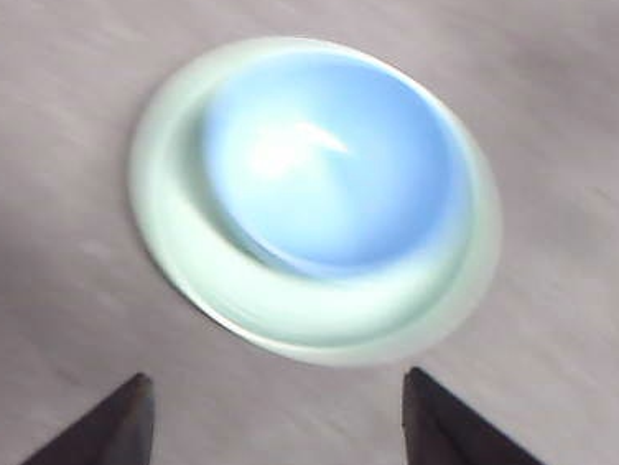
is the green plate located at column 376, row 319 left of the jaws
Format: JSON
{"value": false}
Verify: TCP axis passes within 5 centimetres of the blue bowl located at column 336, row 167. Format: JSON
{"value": false}
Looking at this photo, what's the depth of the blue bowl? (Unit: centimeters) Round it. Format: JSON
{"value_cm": 45}
